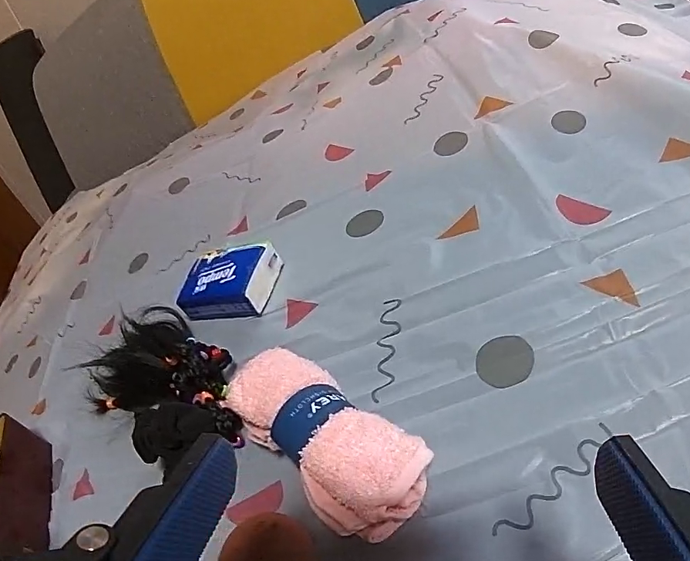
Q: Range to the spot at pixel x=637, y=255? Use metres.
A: About 0.229 metres from the camera.
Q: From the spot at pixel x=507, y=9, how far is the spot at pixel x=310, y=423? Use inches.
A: Around 18.4 inches.
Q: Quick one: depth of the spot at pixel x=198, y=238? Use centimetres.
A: 48.0 centimetres, roughly.
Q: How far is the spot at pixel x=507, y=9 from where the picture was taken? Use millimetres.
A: Roughly 437 millimetres.
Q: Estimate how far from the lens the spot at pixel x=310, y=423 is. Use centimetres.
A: About 20.9 centimetres.
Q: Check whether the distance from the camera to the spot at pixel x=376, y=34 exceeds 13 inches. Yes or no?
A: yes
